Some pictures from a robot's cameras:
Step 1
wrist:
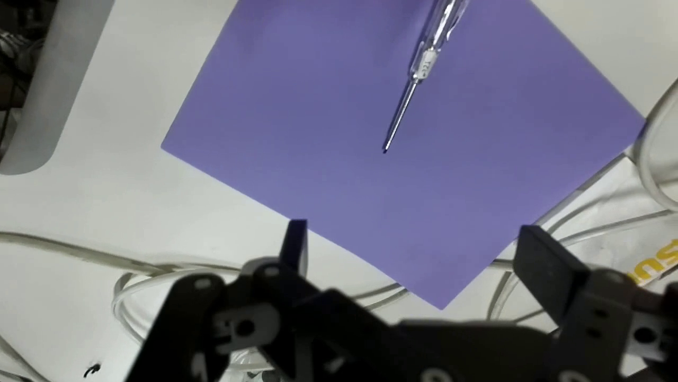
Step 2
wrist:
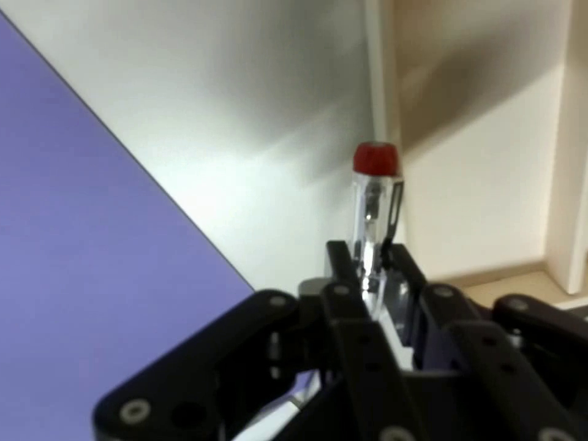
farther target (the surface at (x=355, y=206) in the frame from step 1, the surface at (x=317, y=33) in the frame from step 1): The surface at (x=355, y=206) in the frame from step 1.
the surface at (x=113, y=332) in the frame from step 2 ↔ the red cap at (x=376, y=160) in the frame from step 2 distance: 18.2 cm.
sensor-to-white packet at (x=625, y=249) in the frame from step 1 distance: 39.5 cm.
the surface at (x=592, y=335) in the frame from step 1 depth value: 8.5 cm.
